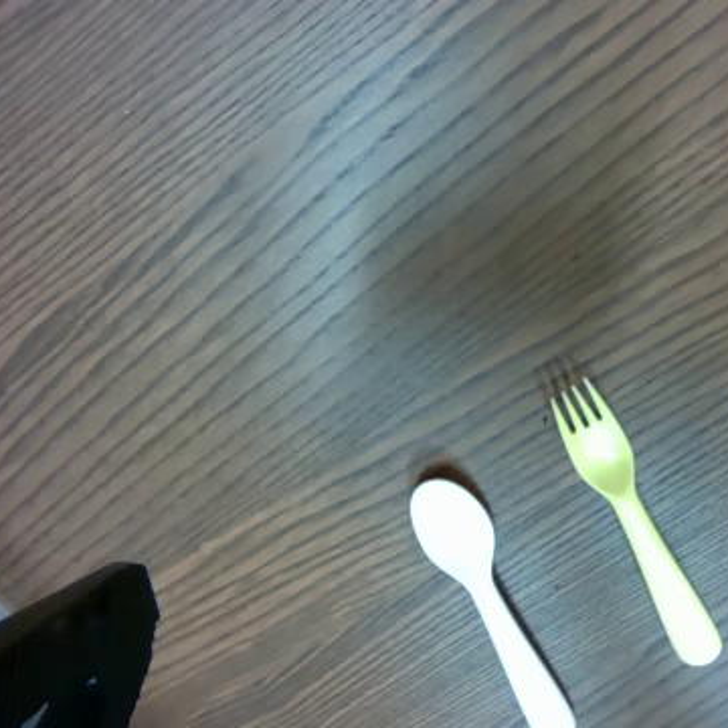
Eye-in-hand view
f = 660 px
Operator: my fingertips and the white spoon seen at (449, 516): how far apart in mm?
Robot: 199 mm.
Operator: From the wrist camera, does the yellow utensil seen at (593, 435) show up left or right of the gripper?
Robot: Right.
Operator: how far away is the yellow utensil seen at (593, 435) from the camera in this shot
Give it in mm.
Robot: 281 mm.
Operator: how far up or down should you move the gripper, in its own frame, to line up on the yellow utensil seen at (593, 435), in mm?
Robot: Down: 74 mm.
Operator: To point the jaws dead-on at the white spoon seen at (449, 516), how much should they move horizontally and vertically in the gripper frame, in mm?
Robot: Left: 4 mm, down: 112 mm.
